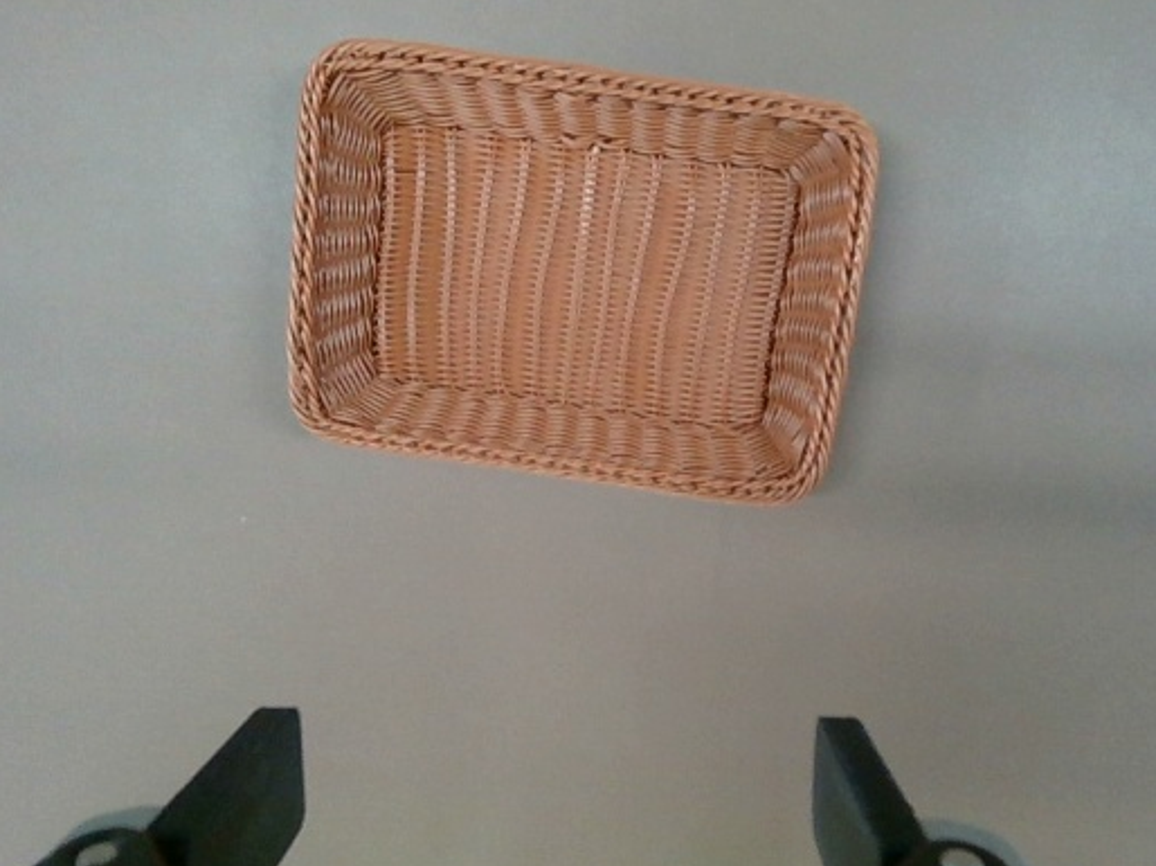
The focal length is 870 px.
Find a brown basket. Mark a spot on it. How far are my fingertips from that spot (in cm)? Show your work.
Where the fingertips would meet: pixel (559, 764), depth ~ 16.4 cm
Brown basket: pixel (570, 268), depth ~ 57.2 cm
Forward = object depth - fingertip depth = 57.2 - 16.4 = 40.8 cm
Right of the fingertips ~ -1.9 cm
Down from the fingertips ~ -17.1 cm
Total distance = sqrt(forward**2 + right**2 + down**2) = sqrt(40.8**2 + (-1.9)**2 + (-17.1)**2) = 44.3 cm
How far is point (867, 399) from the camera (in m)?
0.58
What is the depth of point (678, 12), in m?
0.54
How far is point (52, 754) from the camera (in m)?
0.66
